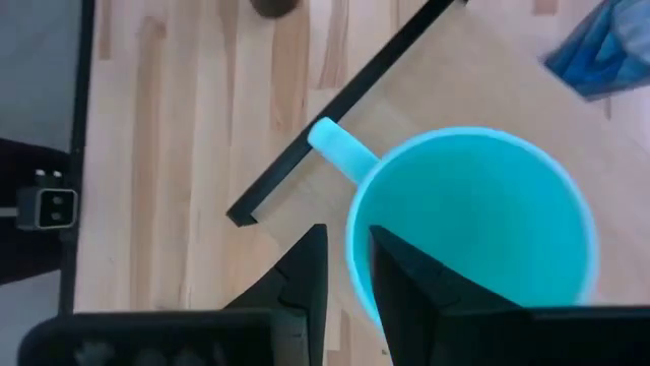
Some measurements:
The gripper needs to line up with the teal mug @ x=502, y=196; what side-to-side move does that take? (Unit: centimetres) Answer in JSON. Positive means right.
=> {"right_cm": 6.9}
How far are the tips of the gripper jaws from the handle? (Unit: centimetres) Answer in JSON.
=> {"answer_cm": 4.5}
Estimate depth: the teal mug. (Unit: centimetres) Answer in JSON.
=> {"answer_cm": 14.7}
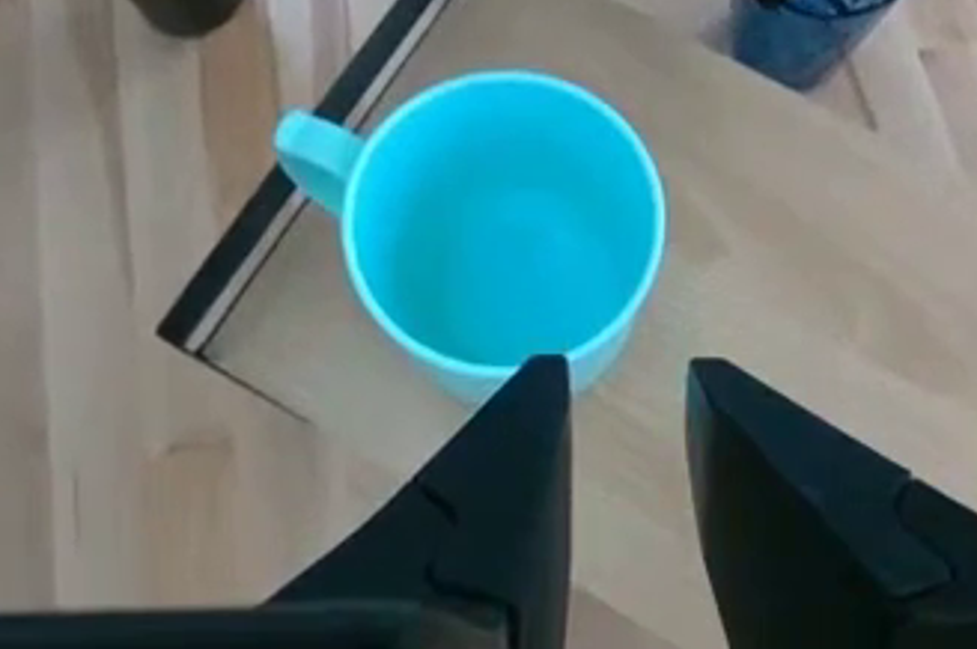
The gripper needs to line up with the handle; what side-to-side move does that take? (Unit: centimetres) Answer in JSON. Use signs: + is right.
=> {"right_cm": -8.1}
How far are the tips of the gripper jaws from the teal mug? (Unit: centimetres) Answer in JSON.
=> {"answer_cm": 22.3}
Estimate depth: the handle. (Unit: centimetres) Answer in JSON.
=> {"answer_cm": 28.0}
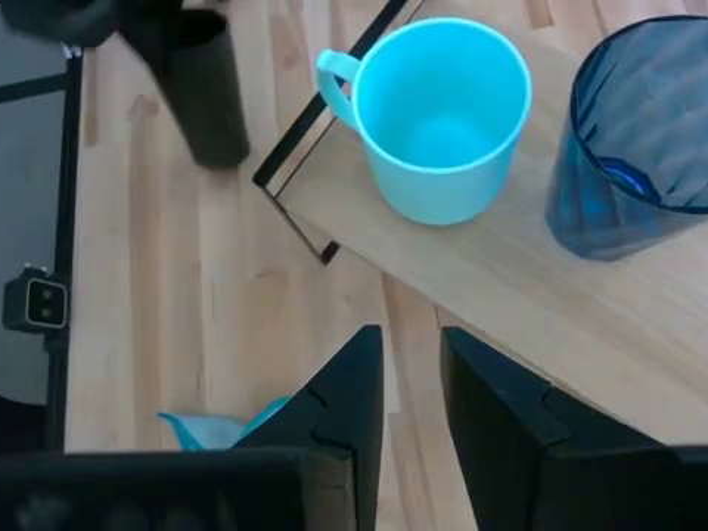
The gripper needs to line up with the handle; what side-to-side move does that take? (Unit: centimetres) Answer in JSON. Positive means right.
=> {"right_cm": -3.1}
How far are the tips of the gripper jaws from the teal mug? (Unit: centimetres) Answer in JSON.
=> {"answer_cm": 22.0}
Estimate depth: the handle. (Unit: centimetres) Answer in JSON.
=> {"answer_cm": 25.5}
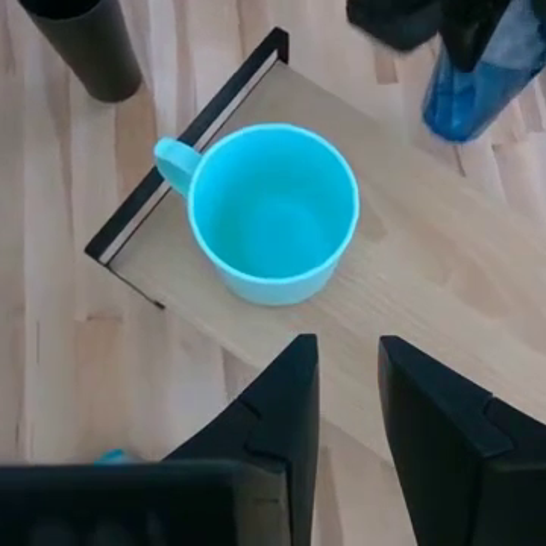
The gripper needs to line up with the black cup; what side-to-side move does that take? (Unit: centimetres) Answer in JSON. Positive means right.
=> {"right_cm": -20.1}
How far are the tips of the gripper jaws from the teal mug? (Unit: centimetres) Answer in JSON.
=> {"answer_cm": 21.9}
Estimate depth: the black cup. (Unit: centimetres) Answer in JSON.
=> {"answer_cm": 40.2}
